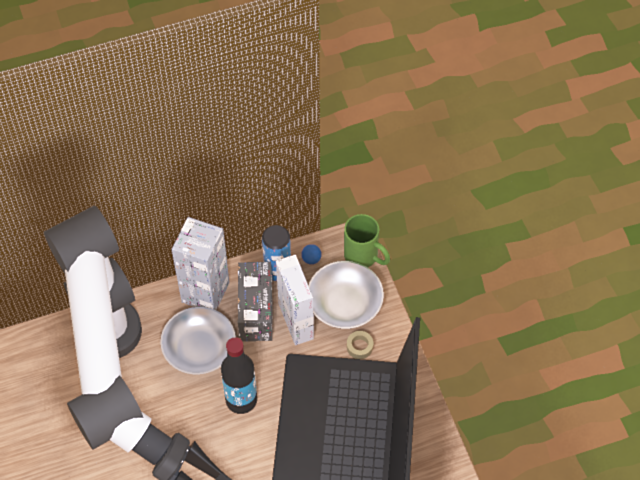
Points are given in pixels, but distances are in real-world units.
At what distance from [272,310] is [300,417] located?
0.24 m

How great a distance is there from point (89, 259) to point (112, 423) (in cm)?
28.5

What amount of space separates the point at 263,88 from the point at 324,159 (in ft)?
2.95

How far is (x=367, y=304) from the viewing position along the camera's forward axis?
2.83m

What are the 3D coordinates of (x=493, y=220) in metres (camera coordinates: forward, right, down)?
(3.772, 0.447, -0.050)

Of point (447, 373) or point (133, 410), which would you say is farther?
point (447, 373)

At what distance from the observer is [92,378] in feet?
8.05

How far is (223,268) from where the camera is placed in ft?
9.12

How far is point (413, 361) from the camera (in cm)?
255.3

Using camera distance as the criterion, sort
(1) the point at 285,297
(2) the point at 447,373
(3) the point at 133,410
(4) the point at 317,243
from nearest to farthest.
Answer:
(3) the point at 133,410 < (1) the point at 285,297 < (4) the point at 317,243 < (2) the point at 447,373

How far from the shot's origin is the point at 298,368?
275.7 centimetres

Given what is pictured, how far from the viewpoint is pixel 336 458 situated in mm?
2666

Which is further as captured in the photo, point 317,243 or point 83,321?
point 317,243

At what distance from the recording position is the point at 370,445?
2.68 meters

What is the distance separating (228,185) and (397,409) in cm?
80.5

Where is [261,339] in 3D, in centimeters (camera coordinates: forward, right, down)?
(279.3, -11.1, 19.0)

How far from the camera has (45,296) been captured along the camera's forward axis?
3372 mm

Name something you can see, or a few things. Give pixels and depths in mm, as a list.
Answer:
- box (295, 299): 2650 mm
- can (275, 246): 2749 mm
